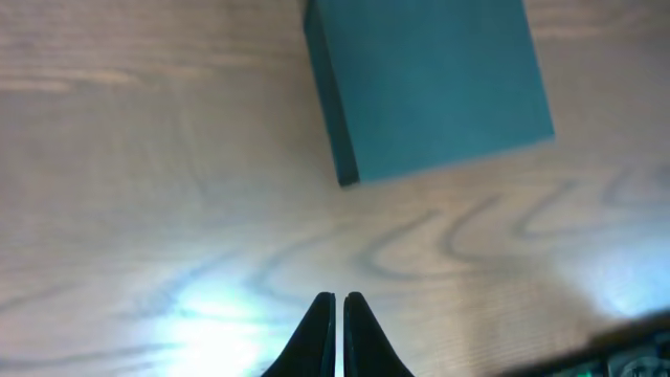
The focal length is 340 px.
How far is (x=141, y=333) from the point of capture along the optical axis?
0.32m

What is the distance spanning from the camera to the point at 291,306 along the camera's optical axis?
345mm

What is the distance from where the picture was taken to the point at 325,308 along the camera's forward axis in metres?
0.08

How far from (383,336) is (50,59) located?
403 millimetres

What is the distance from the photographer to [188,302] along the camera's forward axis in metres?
0.33

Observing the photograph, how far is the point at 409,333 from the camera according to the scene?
368 millimetres

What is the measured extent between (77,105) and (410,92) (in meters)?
0.31

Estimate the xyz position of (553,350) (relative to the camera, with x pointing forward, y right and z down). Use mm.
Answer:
(402, 258, 193)

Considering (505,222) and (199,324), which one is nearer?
(199,324)

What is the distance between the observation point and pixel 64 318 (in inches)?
11.96

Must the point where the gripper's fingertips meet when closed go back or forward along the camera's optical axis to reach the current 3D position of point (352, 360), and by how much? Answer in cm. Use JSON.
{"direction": "back", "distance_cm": 3.3}

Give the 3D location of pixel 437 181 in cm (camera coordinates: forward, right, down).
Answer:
(38.7, 11.3, -0.8)

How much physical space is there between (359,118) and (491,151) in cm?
12.6

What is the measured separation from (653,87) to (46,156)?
2.385ft

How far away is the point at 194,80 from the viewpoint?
13.43 inches

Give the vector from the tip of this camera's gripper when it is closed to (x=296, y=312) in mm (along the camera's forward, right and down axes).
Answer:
(251, -41, 92)

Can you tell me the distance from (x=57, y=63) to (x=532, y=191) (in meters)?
0.53

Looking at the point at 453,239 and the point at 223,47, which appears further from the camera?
the point at 453,239

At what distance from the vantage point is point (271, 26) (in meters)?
0.36

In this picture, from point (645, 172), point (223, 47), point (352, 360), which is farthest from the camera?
point (645, 172)

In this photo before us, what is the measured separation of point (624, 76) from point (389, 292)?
1.415 ft

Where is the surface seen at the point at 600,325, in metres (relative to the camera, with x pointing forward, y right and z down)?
(0.418, 0.327, 0.169)

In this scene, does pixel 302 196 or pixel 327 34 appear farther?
pixel 302 196

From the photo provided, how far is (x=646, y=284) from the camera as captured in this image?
0.44 m

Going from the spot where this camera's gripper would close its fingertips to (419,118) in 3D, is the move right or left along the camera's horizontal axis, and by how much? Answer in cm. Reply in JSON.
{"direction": "right", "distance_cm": 7.2}

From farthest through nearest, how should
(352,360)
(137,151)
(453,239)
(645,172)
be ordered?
(645,172)
(453,239)
(137,151)
(352,360)

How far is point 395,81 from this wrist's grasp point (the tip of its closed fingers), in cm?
24.0
